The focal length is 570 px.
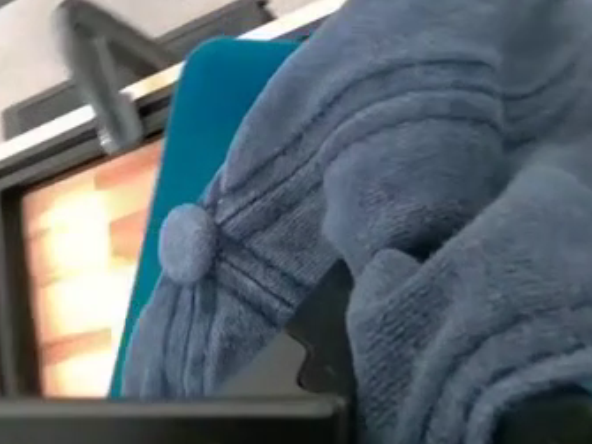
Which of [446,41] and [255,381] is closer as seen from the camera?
[255,381]

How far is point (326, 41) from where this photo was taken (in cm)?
11.5

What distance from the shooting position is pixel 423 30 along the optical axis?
110mm

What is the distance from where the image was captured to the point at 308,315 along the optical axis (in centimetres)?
8.0

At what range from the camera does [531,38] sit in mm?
110

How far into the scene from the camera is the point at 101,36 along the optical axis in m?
0.332

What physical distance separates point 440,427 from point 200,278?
0.217 feet

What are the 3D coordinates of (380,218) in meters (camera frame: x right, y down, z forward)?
(0.014, -0.001, 0.097)

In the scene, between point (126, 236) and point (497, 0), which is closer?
point (497, 0)

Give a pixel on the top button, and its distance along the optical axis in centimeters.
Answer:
(186, 237), 11.9 centimeters

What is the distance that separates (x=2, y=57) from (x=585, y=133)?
186.4cm

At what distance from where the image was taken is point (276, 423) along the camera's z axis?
1.38 inches

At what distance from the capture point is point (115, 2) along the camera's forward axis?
4.985ft

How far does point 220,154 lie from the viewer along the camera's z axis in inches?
10.09

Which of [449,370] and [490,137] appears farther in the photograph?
[490,137]

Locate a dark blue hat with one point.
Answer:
[522,167]

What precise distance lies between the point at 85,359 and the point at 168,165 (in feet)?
0.492

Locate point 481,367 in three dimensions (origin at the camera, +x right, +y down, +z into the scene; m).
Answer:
(0.021, 0.016, 0.066)

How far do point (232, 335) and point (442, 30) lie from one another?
0.073 metres
